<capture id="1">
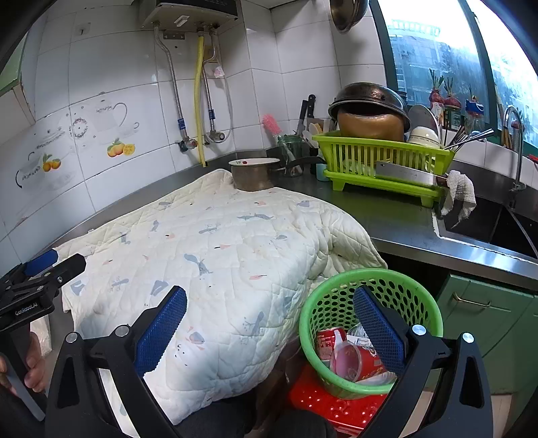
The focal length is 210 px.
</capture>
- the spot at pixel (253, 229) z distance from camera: 47 centimeters
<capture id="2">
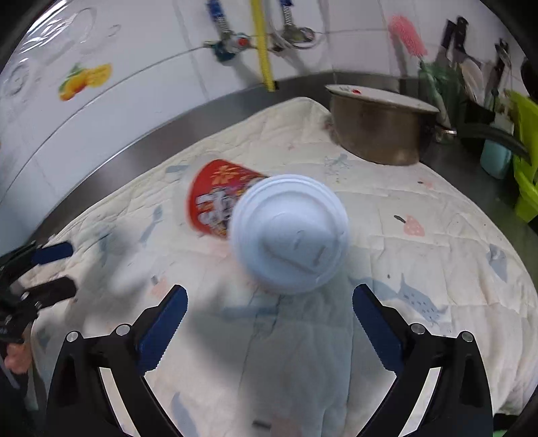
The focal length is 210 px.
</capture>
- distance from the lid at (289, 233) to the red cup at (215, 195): 7 centimeters
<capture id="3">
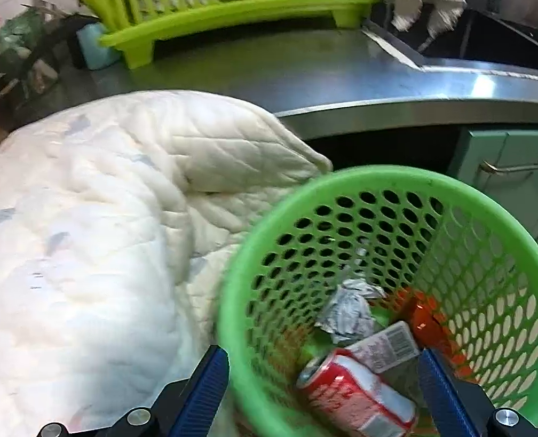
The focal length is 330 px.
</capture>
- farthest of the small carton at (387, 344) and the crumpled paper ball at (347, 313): The crumpled paper ball
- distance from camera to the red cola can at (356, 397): 24 centimeters
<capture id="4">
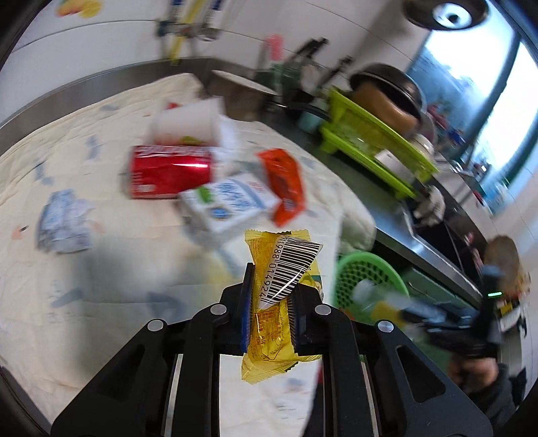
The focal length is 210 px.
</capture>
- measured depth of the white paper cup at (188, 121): 22 centimeters
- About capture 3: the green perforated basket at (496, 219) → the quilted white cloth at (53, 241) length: 35 centimeters
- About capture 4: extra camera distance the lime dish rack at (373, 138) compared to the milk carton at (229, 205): 28 centimeters
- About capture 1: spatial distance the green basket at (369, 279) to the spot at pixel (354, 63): 82 centimeters
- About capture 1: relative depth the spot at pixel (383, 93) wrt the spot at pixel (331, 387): 8 centimeters
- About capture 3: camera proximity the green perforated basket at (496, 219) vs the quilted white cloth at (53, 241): The quilted white cloth
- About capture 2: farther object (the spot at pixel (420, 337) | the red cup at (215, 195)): The red cup at (215, 195)
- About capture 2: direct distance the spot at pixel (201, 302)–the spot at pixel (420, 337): 17 centimeters
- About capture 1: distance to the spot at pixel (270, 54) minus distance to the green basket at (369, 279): 28 centimeters
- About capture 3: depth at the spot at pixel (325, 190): 29 centimeters
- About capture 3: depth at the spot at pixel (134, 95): 31 centimeters
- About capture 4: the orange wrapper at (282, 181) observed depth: 27 centimeters
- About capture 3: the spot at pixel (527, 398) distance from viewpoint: 15 centimeters
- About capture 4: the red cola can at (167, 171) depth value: 21 centimeters
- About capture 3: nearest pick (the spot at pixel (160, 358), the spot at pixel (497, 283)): The spot at pixel (160, 358)
